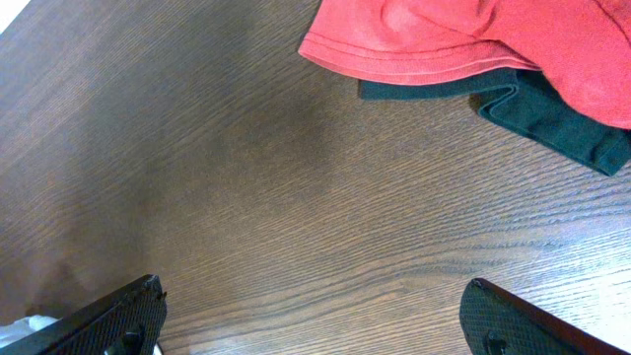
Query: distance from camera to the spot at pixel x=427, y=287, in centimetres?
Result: 21.4 centimetres.
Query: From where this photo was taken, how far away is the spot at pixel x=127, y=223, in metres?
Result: 0.317 metres.
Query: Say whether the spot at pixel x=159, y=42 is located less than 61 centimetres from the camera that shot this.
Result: Yes.
